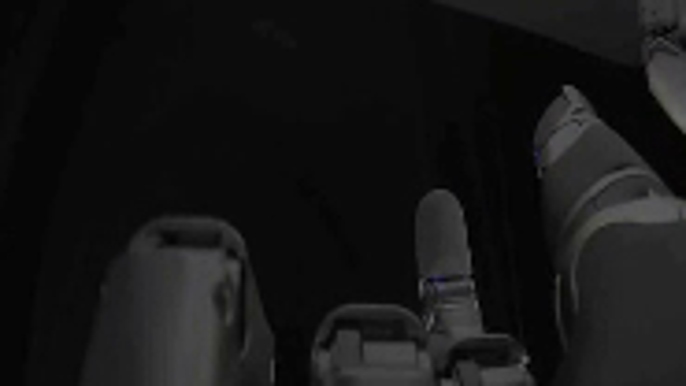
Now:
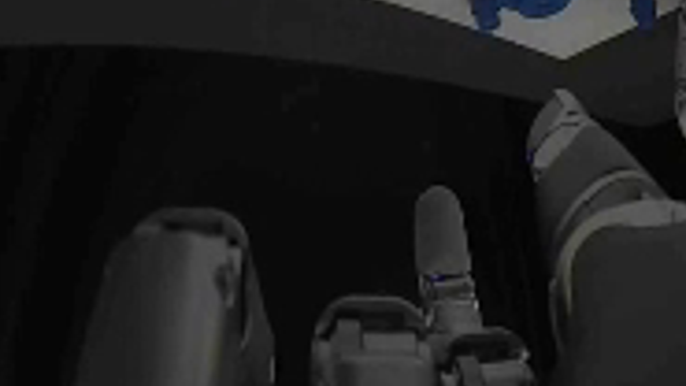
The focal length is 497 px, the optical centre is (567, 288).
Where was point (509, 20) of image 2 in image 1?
out of view
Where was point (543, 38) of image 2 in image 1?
out of view
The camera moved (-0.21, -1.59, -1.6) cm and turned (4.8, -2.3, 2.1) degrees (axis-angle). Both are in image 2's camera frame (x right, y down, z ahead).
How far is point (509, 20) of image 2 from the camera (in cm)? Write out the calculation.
In image 1: out of view, so can't triangulate
Estimated depth ~ 37.1 cm
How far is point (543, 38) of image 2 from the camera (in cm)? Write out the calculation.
In image 1: out of view, so can't triangulate
Estimated depth ~ 41.5 cm
